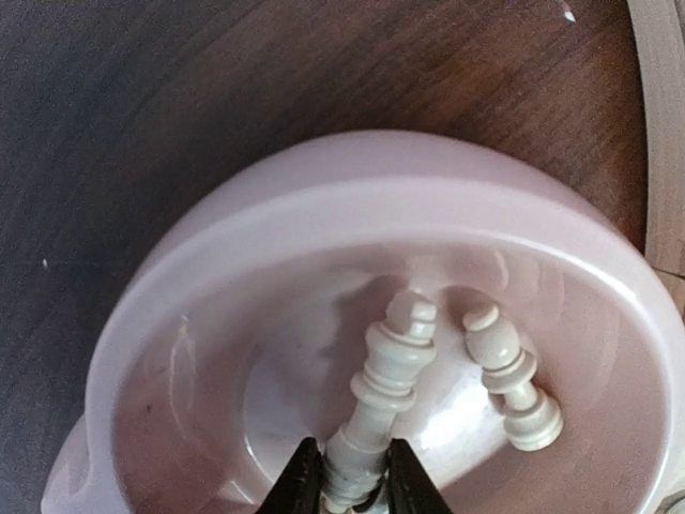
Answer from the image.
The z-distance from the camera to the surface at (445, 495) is 10.3 centimetres.
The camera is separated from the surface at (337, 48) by 8.5 centimetres.
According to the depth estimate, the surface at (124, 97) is 9.0 centimetres from the camera.
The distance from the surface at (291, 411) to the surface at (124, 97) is 11.0 centimetres.
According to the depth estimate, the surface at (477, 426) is 9.6 centimetres from the camera.
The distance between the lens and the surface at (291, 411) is 9.7 centimetres.
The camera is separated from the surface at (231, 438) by 9.4 centimetres.
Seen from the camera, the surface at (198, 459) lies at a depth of 8.0 centimetres.
